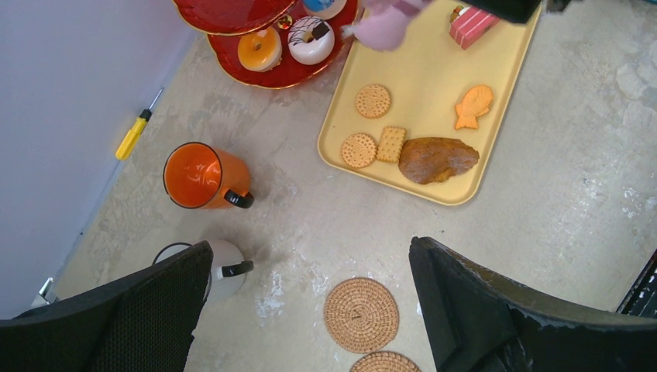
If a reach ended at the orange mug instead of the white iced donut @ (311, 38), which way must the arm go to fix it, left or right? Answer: right
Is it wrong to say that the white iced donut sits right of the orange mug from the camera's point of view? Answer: no
